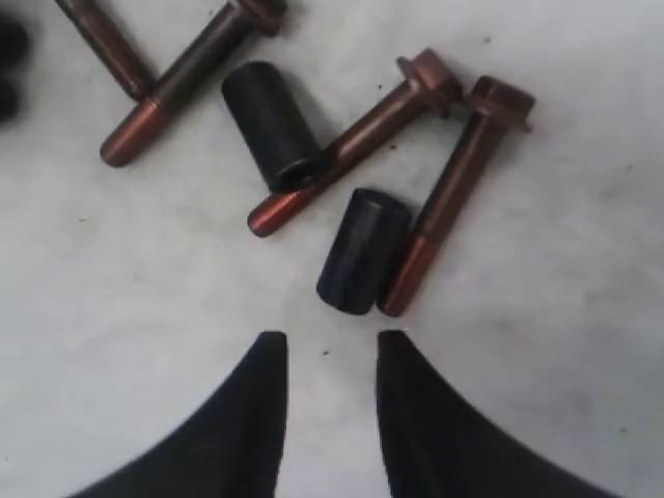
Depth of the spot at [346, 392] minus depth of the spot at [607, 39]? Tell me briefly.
The gap is 0.034 meters.
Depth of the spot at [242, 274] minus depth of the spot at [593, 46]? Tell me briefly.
The gap is 0.031 meters.
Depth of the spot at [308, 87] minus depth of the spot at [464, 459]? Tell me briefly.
The gap is 0.086 meters.
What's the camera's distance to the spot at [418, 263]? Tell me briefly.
I'd estimate 0.152 meters.
